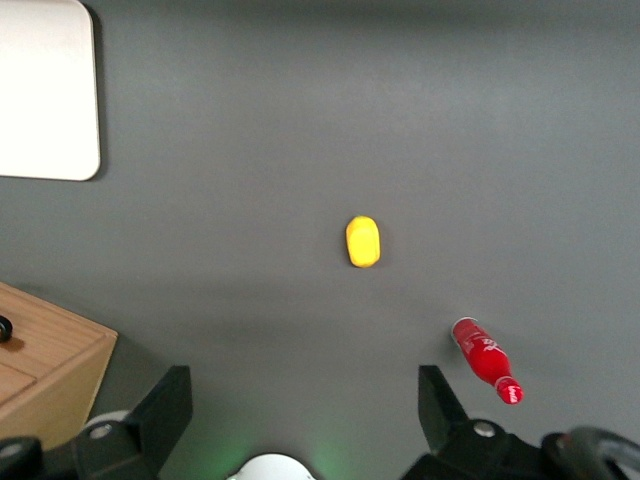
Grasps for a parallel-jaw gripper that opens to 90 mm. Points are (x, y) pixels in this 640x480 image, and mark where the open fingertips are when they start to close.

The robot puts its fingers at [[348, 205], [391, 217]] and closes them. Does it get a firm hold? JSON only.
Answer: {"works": false, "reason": "slips"}

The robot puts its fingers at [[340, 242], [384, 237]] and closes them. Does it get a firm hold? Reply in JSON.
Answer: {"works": true}

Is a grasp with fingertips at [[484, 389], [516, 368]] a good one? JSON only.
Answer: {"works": true}

